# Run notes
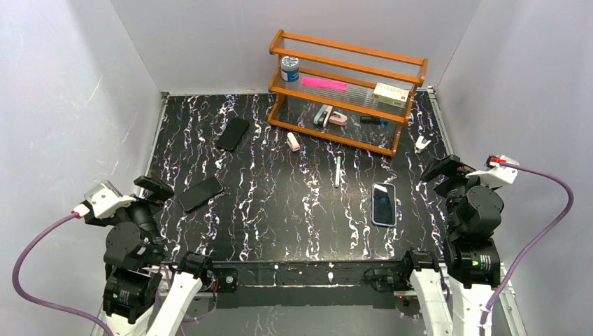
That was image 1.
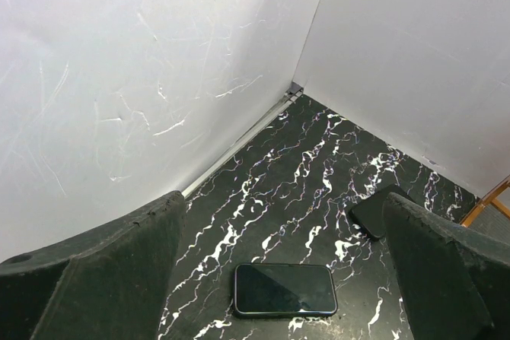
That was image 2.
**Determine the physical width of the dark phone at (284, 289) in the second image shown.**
Maybe 7.6 centimetres.

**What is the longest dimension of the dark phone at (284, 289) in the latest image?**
About 15.1 centimetres, I think.

